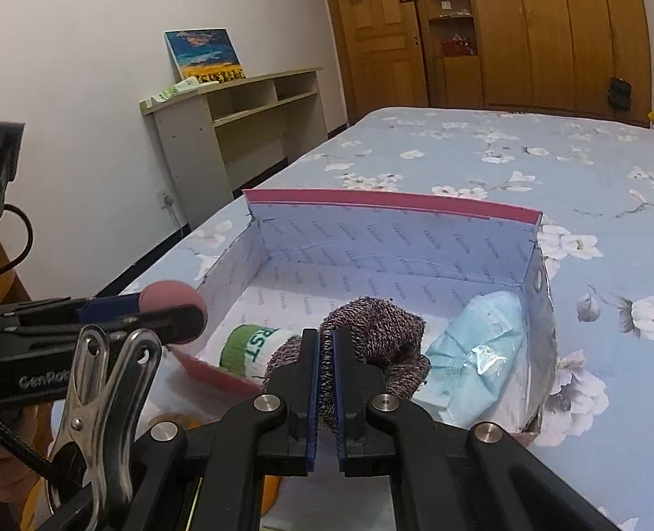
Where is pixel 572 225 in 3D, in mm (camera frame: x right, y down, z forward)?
(314, -48, 337)

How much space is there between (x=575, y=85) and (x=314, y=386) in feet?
9.82

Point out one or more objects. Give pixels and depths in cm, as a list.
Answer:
- box (382,208): 27.3 cm
- pink sponge (164,295): 17.8 cm

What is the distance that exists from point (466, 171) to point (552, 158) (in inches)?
9.72

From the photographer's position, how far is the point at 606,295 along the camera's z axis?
0.735 ft

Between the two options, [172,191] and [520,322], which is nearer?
[520,322]

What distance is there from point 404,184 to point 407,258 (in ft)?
0.83

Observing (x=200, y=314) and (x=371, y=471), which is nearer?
(x=371, y=471)

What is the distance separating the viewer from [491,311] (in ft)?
0.73

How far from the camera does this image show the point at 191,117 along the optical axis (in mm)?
1220

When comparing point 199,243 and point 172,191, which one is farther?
point 172,191

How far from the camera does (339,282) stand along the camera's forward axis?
323mm

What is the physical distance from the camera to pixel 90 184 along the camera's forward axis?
3.619 ft

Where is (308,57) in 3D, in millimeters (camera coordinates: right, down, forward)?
(-164, -1824, 2497)

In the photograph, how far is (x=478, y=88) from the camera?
2292mm

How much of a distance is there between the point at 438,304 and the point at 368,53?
3.39 metres

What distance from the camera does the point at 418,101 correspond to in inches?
114.59

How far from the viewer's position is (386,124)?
3.237ft
